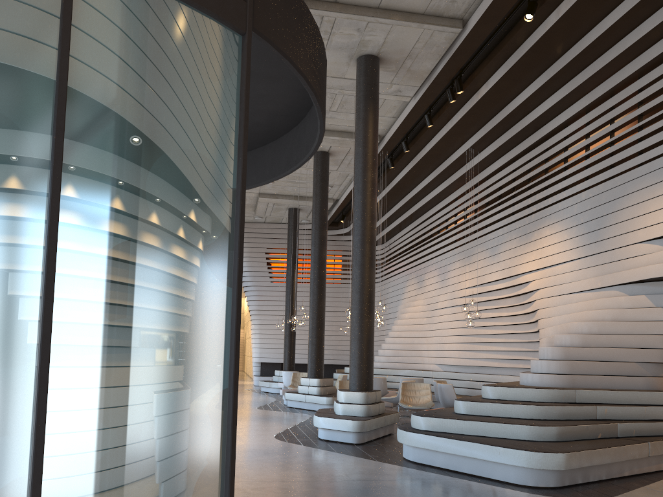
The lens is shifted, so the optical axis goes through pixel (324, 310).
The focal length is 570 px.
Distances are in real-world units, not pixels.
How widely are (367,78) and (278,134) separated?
5.79m

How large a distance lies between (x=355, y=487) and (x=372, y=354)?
3522 millimetres

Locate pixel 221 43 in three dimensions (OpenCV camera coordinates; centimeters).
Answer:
(-36, -93, 198)

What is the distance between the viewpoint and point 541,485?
5.59 meters

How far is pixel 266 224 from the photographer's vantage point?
2147 cm

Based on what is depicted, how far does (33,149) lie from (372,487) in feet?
15.0

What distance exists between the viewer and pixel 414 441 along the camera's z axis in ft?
21.9

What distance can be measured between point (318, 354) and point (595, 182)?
6748 millimetres

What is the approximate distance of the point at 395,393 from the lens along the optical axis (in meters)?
14.3

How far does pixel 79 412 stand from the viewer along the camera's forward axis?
161 cm

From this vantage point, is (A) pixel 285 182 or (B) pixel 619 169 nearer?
(B) pixel 619 169

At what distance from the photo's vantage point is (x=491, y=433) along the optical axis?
20.9ft

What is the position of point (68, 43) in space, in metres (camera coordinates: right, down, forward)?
(-0.72, -0.75, 1.62)

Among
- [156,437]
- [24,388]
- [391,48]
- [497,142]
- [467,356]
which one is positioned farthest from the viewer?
[467,356]

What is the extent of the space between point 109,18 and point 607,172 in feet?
27.4

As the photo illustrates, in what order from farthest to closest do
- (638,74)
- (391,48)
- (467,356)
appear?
(467,356) > (391,48) > (638,74)

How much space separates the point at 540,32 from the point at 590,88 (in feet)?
4.42

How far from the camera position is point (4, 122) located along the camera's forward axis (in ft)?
5.07

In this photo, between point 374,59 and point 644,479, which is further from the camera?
point 374,59

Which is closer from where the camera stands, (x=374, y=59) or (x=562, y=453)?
(x=562, y=453)

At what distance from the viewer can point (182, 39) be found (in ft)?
6.12

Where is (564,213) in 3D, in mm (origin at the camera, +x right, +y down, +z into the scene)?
(3982, -1610, 9469)

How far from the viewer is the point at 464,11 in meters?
8.07
